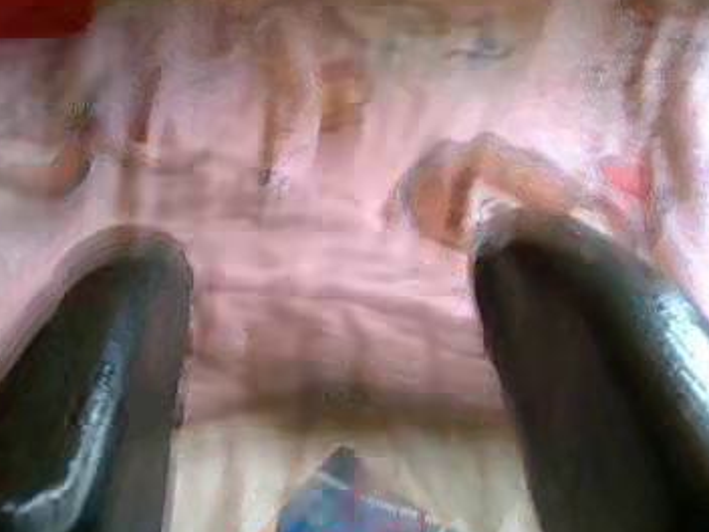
Question: Is the distance from the camera to pixel x=228, y=182 greater than the distance to pixel x=661, y=129?
Answer: No.

Question: Which one is farther, camera-wise: pixel x=266, y=305 or pixel x=613, y=299?
Answer: Pixel x=266, y=305.

Question: Where along the depth axis is pixel x=234, y=198, counting from the camera? Round it.
Answer: Around 60 cm.

Question: Between pixel x=661, y=129 and pixel x=234, y=198, how far is it? Round it.
Answer: Around 48 cm.

Question: what is distance of pixel x=137, y=188 to the camera
Round it.
Answer: Around 58 cm.

Question: Along the viewing direction, how far away is pixel x=391, y=377? Round it.
Answer: Around 52 cm.

Question: Roughly how far is pixel x=266, y=305 from pixel x=228, y=182 in the actual scene? Round it.
Answer: Around 14 cm.

